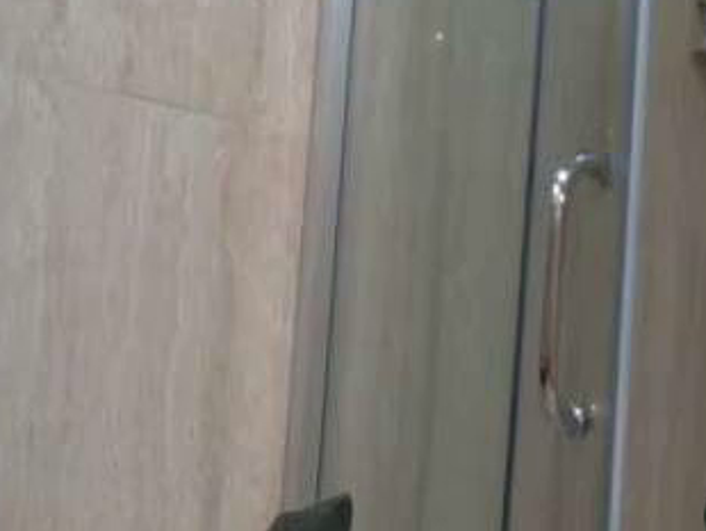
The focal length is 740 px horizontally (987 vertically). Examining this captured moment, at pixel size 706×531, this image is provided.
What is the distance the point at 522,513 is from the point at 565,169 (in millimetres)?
195

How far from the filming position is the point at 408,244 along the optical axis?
2.440ft

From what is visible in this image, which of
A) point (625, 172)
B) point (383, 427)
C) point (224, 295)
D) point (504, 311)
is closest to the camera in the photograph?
point (625, 172)

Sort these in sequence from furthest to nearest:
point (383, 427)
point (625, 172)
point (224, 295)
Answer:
1. point (224, 295)
2. point (383, 427)
3. point (625, 172)

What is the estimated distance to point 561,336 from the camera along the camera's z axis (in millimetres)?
516

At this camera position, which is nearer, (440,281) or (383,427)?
(440,281)

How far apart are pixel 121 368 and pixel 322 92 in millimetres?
308

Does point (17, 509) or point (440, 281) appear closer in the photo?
point (440, 281)

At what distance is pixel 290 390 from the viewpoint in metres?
0.879

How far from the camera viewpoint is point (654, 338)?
1093mm

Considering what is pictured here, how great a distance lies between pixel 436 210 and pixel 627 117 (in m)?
0.230

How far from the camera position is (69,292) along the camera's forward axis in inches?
31.34

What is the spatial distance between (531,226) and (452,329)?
12.9 centimetres

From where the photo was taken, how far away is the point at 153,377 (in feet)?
2.714

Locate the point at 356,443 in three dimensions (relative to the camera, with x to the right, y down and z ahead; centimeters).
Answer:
(0.7, 14.2, 80.7)

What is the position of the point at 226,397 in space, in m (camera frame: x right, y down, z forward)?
(-0.133, 0.109, 0.857)

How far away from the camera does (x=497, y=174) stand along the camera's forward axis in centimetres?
62.2

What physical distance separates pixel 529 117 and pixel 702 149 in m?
0.704

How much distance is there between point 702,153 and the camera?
113.5cm

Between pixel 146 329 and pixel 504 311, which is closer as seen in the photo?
pixel 504 311

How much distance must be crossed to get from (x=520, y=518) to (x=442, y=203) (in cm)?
24.3

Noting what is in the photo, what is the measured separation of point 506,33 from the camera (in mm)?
622

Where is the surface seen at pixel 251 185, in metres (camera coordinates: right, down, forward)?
(-0.107, -0.067, 0.860)
